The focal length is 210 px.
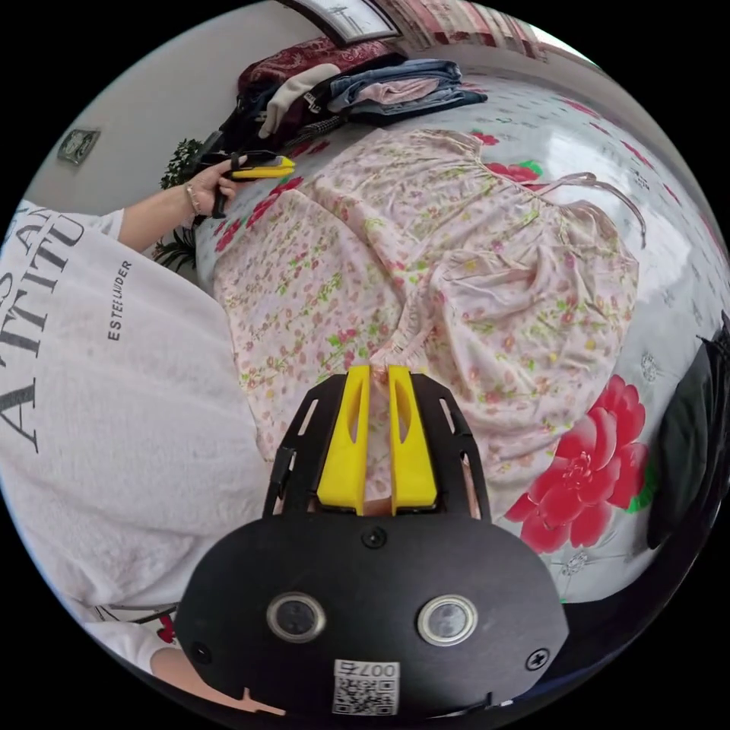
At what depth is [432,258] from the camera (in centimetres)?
20.9

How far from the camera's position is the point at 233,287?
1.121ft

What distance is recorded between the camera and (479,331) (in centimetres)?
17.6

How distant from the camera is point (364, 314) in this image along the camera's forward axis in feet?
0.72

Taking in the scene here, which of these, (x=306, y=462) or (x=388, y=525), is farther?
(x=306, y=462)

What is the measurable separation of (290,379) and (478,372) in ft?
0.68

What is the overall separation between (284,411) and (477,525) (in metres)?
0.24

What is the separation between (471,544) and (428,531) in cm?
1.2

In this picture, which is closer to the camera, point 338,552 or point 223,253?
point 338,552

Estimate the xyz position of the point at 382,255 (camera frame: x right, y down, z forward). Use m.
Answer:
(0.018, -0.132, 0.219)

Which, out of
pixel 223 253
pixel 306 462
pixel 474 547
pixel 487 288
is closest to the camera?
pixel 474 547

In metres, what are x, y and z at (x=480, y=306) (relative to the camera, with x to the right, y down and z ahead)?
(0.107, -0.063, 0.180)

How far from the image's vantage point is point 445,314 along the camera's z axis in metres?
0.17

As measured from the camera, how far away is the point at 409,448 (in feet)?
0.24

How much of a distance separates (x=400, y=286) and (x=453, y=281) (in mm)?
54

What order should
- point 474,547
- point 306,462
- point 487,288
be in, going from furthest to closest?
point 487,288
point 306,462
point 474,547

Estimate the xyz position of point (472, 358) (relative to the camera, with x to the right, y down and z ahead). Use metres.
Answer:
(0.089, -0.012, 0.166)

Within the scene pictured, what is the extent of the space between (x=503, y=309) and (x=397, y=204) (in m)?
0.21

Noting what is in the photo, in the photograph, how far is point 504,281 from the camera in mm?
176

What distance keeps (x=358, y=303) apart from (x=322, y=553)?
22.3 cm

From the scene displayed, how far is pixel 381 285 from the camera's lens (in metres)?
0.22

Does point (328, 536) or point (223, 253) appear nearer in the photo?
point (328, 536)

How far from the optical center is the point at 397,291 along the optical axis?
0.21 meters
